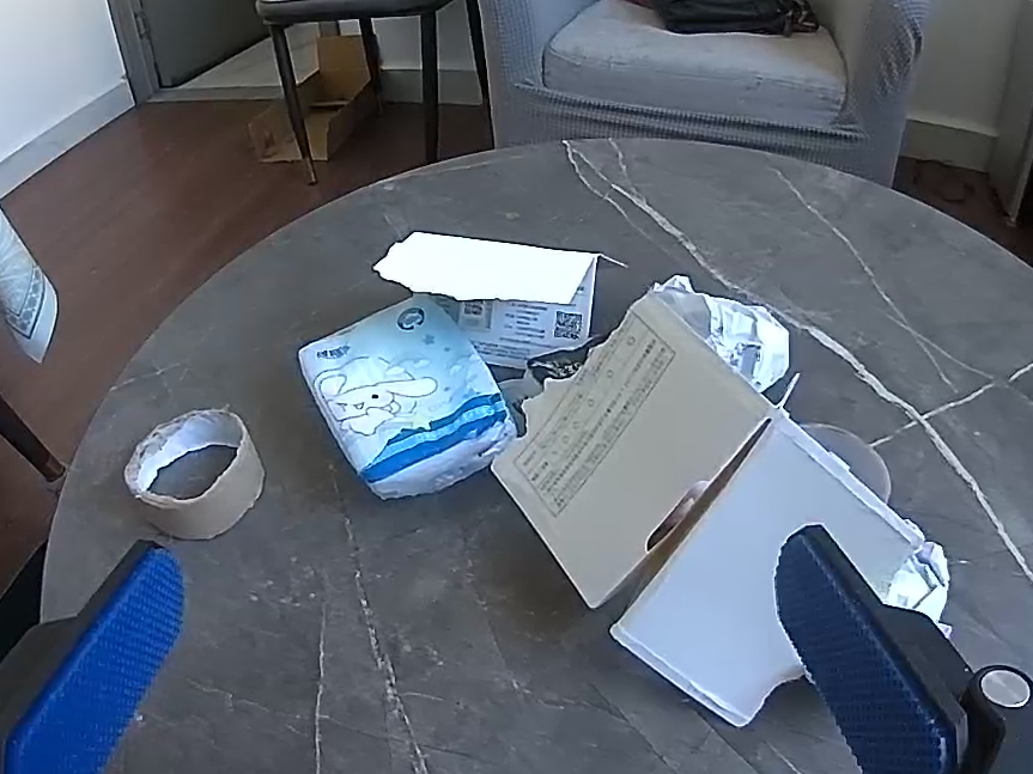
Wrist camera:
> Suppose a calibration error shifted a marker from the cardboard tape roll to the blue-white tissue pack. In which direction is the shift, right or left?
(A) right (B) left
A
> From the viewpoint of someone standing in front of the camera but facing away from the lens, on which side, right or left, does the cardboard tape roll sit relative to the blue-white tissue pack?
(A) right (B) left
B
